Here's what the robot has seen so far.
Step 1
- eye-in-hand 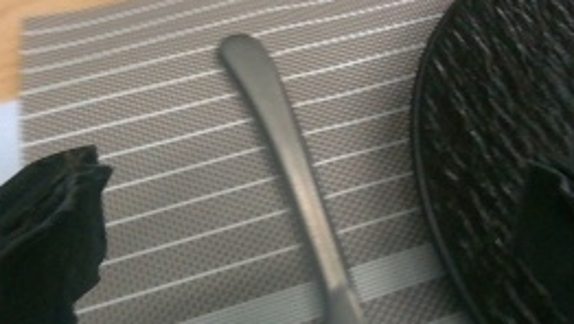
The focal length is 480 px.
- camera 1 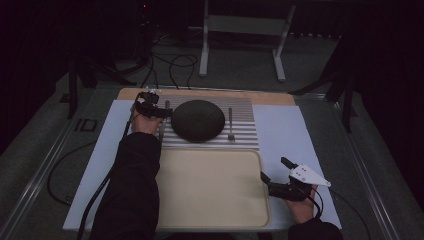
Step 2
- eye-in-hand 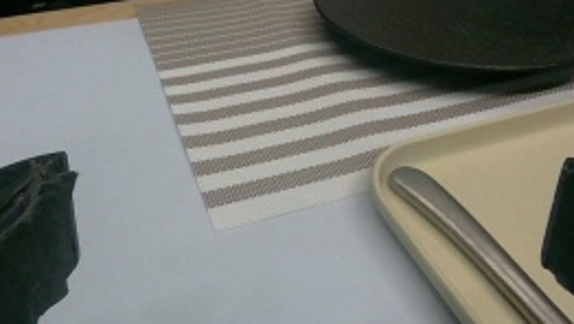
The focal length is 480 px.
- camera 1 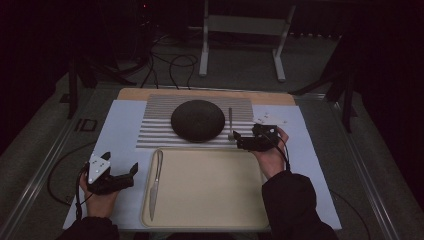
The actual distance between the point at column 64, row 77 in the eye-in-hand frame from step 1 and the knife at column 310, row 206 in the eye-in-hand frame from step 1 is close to 11.0 cm.
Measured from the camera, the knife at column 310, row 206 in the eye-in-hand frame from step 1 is 16.1 cm away.
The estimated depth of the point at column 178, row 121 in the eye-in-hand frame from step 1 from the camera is 17.5 cm.
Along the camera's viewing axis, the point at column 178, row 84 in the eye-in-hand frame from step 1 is 18.4 cm out.
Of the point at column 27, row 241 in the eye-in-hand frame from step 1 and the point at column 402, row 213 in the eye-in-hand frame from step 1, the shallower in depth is the point at column 27, row 241 in the eye-in-hand frame from step 1.
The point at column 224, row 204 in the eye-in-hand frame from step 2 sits 21.8 cm from the camera.
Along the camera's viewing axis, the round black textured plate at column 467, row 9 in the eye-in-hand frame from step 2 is 37.1 cm out.
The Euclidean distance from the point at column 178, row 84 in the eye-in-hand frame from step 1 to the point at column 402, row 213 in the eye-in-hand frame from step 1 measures 9.6 cm.
